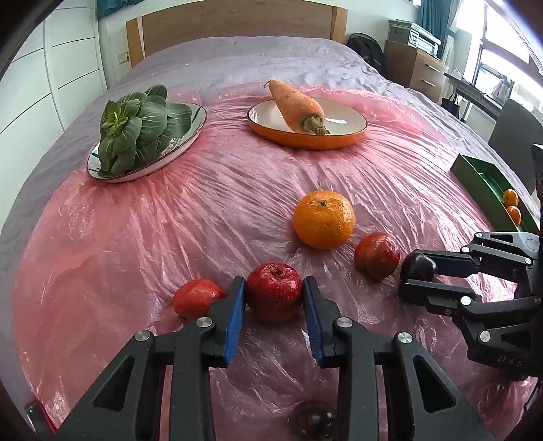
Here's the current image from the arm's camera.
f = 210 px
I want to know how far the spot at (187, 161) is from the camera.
Roughly 8.0 in.
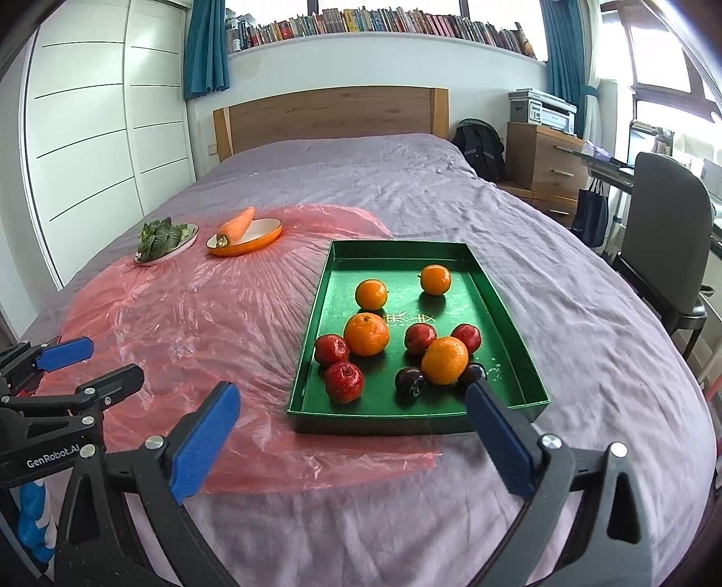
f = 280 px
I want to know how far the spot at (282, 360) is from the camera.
Roughly 10.9 in.
